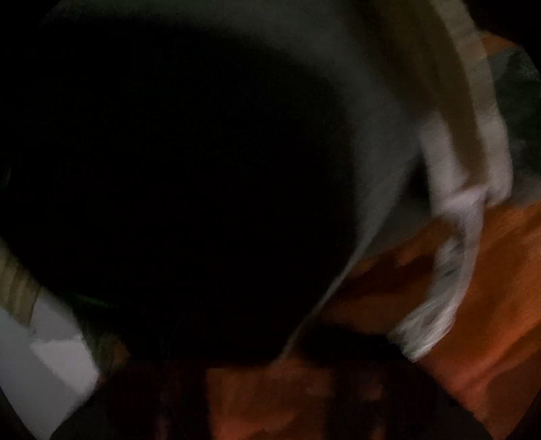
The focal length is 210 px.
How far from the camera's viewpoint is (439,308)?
90mm
